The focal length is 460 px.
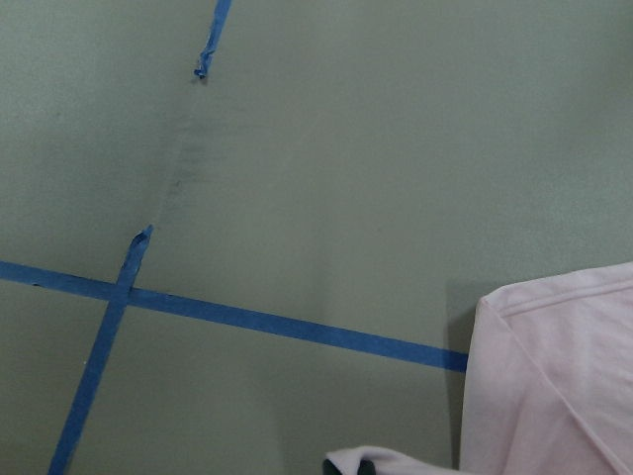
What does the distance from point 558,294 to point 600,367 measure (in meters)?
0.042

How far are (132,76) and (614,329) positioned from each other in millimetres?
330

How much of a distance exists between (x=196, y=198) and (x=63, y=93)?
12.2cm

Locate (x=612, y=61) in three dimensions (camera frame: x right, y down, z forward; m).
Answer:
(0.202, -0.122, 0.312)

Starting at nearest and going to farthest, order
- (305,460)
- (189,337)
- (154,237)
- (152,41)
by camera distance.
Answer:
(305,460) < (189,337) < (154,237) < (152,41)

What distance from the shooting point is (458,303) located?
25.3 cm

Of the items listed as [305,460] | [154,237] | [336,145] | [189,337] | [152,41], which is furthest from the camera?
[152,41]

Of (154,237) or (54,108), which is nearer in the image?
(154,237)

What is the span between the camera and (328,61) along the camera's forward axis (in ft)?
1.022

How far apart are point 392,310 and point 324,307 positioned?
3.7cm

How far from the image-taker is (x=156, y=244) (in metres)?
0.266

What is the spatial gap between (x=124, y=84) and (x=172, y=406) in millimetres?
208

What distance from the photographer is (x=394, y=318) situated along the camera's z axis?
25.1 cm

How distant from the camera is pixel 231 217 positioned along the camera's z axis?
0.272 metres

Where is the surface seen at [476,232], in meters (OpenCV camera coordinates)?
(0.093, -0.005, 0.268)

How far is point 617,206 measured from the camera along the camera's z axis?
0.899ft

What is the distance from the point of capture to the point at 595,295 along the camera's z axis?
0.834 feet

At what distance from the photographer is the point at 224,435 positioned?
230mm

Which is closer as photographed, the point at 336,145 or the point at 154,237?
the point at 154,237

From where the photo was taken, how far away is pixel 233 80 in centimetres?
30.6

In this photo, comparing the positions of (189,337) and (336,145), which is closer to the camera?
(189,337)

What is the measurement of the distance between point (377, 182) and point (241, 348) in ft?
0.411

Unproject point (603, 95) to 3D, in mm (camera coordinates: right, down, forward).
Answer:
(189, -96, 302)
